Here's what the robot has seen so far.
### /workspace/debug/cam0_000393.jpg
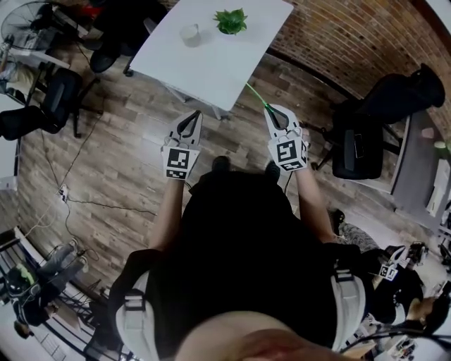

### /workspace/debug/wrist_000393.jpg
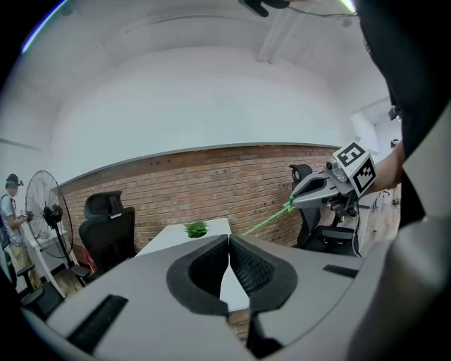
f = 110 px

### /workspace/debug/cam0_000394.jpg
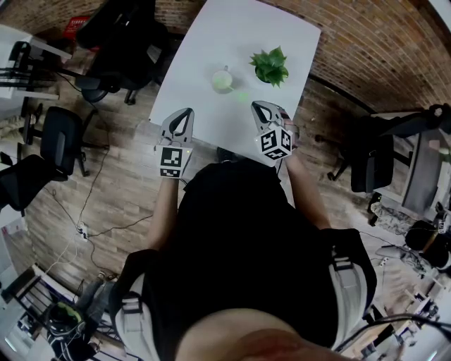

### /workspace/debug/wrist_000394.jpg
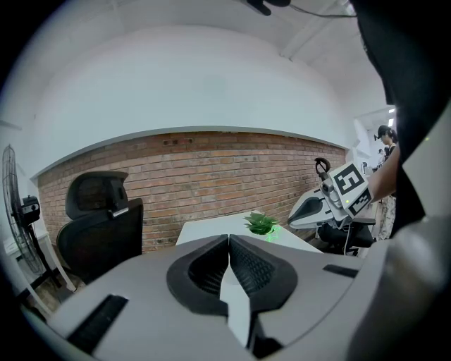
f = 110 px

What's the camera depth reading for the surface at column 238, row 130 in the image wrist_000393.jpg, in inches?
36.7
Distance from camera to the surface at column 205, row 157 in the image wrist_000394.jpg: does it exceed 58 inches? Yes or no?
No.
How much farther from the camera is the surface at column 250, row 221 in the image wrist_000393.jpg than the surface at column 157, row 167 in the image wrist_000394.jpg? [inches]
14.7
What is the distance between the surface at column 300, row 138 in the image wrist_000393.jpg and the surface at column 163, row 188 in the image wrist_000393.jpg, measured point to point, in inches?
63.6
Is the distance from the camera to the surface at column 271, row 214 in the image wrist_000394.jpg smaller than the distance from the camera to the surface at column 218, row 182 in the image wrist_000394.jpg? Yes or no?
No.
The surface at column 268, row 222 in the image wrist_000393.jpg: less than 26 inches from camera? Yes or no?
No.
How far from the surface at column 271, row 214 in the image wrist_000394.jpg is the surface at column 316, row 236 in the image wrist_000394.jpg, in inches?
42.4
